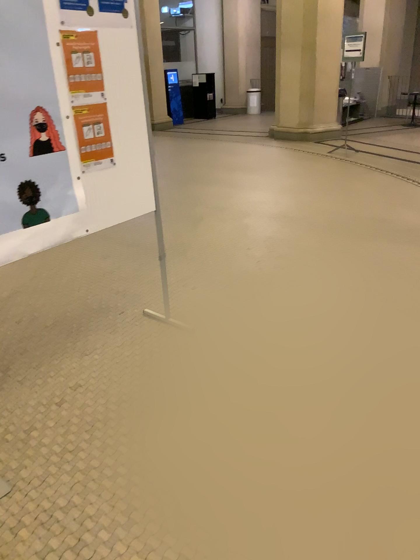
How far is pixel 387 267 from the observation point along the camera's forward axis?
3547 millimetres

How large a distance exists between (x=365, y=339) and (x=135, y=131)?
171 centimetres

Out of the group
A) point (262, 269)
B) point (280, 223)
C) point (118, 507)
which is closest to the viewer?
point (118, 507)

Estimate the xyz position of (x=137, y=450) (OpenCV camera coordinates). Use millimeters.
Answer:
(-298, 739, 1940)

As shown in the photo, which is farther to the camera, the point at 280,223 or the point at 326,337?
the point at 280,223

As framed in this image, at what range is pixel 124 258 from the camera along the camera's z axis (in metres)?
3.97

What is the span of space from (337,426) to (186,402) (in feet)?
2.28

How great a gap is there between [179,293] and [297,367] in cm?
115

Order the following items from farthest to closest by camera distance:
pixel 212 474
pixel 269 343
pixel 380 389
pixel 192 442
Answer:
1. pixel 269 343
2. pixel 380 389
3. pixel 192 442
4. pixel 212 474

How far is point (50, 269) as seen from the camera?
380 cm

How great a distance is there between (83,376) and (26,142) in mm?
1204

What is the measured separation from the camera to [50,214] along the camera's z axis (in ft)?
6.72

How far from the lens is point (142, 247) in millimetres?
4199

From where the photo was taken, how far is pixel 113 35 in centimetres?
213

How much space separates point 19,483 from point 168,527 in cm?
63

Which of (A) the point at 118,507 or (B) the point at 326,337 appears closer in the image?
(A) the point at 118,507

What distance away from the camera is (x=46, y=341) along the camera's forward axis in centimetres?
278

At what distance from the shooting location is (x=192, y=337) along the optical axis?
9.00 feet

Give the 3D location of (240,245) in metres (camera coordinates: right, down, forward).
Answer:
(0.28, -0.25, 4.10)

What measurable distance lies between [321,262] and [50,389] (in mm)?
2266

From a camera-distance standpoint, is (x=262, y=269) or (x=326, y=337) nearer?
(x=326, y=337)

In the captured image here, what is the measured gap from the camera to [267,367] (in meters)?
2.44

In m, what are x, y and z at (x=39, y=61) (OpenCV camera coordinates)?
(-0.69, -0.86, 1.88)
